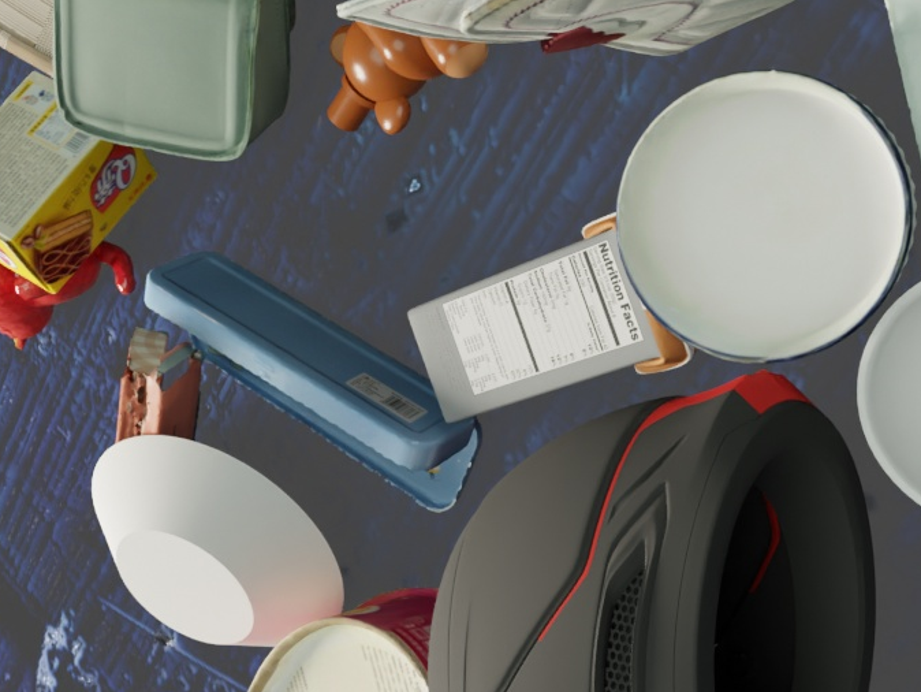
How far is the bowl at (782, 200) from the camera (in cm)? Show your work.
Opposite edges: (614, 215), (915, 213)
Actual size ~ 12.6 cm
Size in pixels = sqrt((915 - 614)**2 + (215 - 213)**2) = 301 px
Focal length ~ 1250 px
Depth = focal length * actual size / size in pixels = 1250 * 12.6 / 301 = 52.3 cm
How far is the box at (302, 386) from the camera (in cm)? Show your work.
Opposite edges: (160, 265), (469, 474)
Actual size ~ 20.9 cm
Size in pixels = sqrt((469 - 160)**2 + (474 - 265)**2) = 373 px
Depth = focal length * actual size / size in pixels = 1250 * 20.9 / 373 = 70.0 cm
